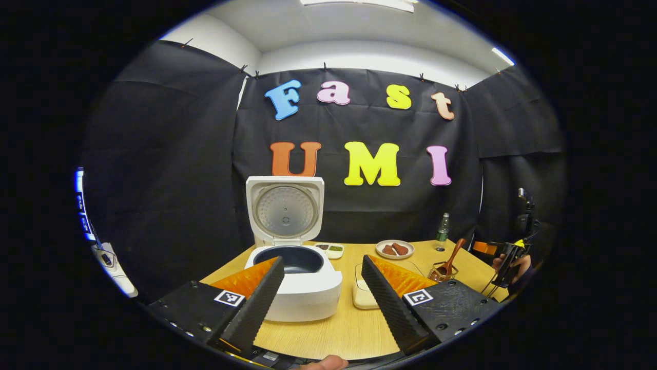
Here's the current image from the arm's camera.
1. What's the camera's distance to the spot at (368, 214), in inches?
35 inches.
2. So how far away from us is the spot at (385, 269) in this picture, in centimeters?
11 centimeters.
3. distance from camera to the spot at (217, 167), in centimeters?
77 centimeters.
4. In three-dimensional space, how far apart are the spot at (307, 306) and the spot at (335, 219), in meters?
0.68 meters.
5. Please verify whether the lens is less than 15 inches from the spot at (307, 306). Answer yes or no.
Yes.
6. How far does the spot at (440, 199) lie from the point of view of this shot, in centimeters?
85 centimeters.
